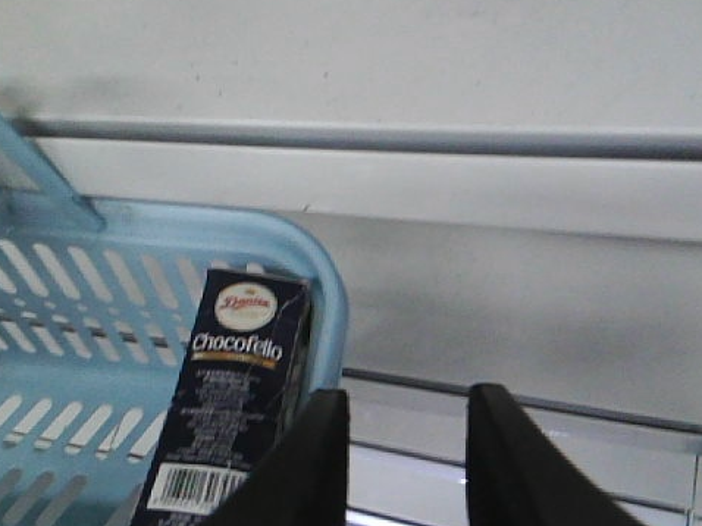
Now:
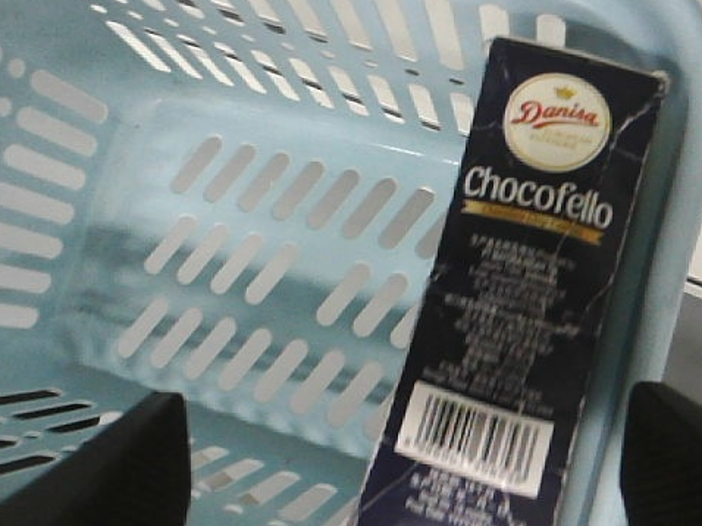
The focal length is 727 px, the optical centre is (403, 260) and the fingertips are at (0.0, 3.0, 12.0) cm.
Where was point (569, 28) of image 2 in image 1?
[264, 269]
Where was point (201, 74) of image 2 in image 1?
[9, 345]
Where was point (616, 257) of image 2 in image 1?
[286, 376]
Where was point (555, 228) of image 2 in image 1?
[247, 360]
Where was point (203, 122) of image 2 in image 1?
[5, 385]
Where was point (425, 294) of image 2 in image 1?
[168, 413]
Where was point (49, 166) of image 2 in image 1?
out of view
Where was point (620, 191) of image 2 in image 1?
[285, 340]
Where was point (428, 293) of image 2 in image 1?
[170, 411]
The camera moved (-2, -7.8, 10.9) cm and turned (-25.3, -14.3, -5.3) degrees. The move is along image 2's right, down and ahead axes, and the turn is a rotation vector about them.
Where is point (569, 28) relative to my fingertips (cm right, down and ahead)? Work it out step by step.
Match in image 1: (264, 269)
Lens distortion: small
Without the rotation = (264, 269) rotated by (25.3, 14.3, 5.3) degrees = (461, -77)
Parallax in x = 461 − 569 = -108 px
Pixels from centre = 461 − 403 = 58 px
Depth = (focal length × move right − pixels from centre × move ahead) / parallax = (727 × (-2) − 58 × 10.9) / (-108) = (-1454 − 632.2) / (-108) = -2086.2 / (-108) = 19.3 cm
Right of the camera = (x − centre x) × depth / focal length = (569 − 403) × 19.3 / 727 = 4.4 cm
Down from the camera = (y − centre y) × depth / focal length = (28 − 260) × 19.3 / 727 = -6.2 cm
Offset = (right, down, depth) − fingertips = (4.4, -6.2, 19.3) − (0.0, 3.0, 12.0) = (4.4, -9.2, 7.3) cm
Between the fingers? no
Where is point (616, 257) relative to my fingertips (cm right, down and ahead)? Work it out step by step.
Match in image 1: (286, 376)
Lens distortion: small
Without the rotation = (286, 376) rotated by (25.3, 14.3, 5.3) degrees = (476, 44)
Parallax in y = 44 − 257 = -213 px
Pixels from centre = 44 − 260 = -216 px
Depth = (focal length × move down − pixels from centre × move ahead) / parallax = (727 × (-7.8) − (-216) × 10.9) / (-213) = (-5670.6 − (-2354.4)) / (-213) = -3316.2 / (-213) = 15.6 cm
Right of the camera = (x − centre x) × depth / focal length = (616 − 403) × 15.6 / 727 = 4.6 cm
Down from the camera = (y − centre y) × depth / focal length = (257 − 260) × 15.6 / 727 = -0.1 cm
Offset = (right, down, depth) − fingertips = (4.6, -0.1, 15.6) − (0.0, 3.0, 12.0) = (4.6, -3.1, 3.6) cm
Between the fingers? no
